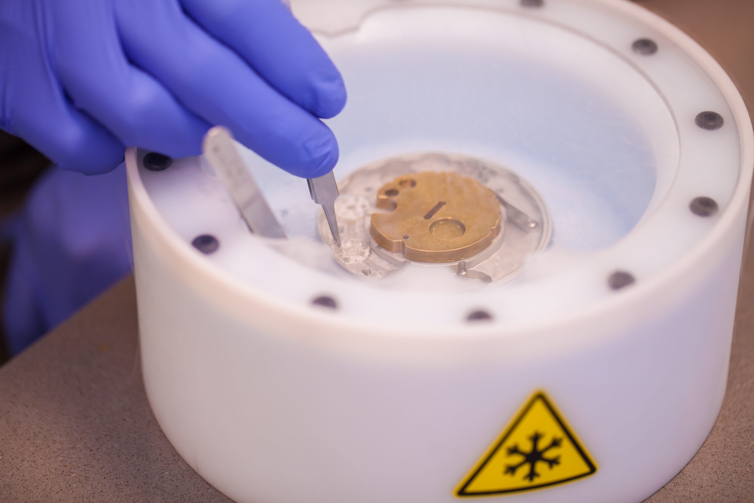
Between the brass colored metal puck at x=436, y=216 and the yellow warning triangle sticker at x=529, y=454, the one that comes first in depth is the yellow warning triangle sticker.
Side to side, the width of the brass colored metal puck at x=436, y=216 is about 4 centimetres.
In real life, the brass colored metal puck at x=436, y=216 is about 5 centimetres long.
